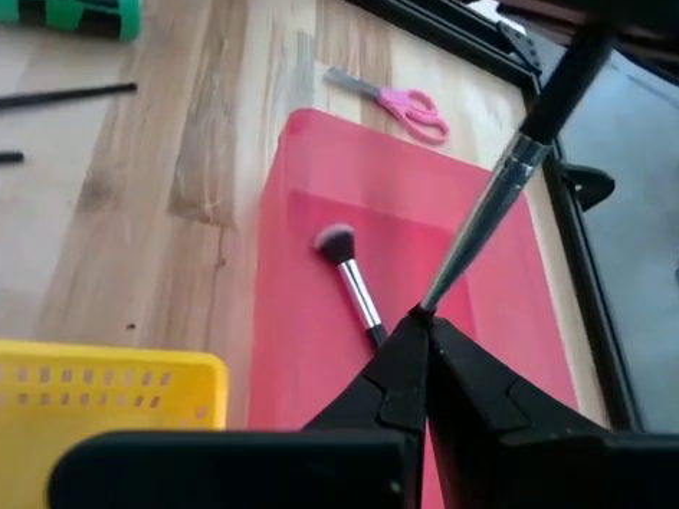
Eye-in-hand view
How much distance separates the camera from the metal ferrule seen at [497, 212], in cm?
8.7 centimeters
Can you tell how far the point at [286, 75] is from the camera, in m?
0.381 meters
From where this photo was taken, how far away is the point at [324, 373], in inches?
11.0 inches
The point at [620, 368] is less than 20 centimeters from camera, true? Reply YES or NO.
NO
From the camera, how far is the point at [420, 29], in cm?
49.9 centimeters
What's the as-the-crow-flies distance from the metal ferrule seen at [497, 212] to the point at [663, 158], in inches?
146.1 inches
